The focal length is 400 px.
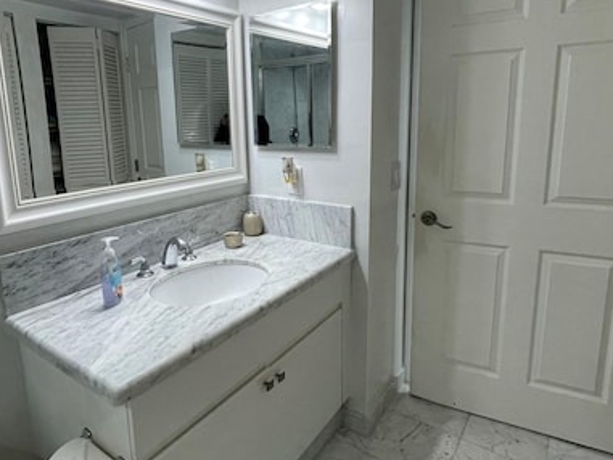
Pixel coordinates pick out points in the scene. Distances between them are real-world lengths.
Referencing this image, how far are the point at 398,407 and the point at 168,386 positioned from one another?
1.38 m

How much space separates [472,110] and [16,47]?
1550 millimetres

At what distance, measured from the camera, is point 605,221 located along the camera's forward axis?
1.52 m

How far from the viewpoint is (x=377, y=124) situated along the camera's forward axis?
1.48 metres

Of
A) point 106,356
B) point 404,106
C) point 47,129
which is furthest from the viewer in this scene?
point 404,106

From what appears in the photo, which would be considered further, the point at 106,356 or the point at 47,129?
the point at 47,129

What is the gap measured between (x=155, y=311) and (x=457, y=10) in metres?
1.53

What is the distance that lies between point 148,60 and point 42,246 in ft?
2.31

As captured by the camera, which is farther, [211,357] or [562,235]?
[562,235]

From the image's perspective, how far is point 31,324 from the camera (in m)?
1.01

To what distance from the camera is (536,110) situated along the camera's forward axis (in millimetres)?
1500

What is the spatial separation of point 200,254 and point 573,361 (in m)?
1.51

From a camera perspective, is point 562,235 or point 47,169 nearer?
point 47,169

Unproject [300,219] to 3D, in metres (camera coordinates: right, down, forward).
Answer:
(-0.04, -0.05, 1.68)

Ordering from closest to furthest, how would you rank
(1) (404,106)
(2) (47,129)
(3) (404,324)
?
1. (2) (47,129)
2. (1) (404,106)
3. (3) (404,324)

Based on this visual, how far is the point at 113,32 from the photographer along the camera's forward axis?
118 centimetres

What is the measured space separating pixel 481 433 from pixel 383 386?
42 cm

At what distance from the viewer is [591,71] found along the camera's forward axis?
1.40 metres

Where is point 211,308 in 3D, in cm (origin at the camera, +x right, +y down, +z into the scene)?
(-27, 21, 111)

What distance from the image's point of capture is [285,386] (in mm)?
1333

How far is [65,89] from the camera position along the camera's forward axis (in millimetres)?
1088

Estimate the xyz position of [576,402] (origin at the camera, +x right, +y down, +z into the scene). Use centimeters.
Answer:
(105, 66, 175)

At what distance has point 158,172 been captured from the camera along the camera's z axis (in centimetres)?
140
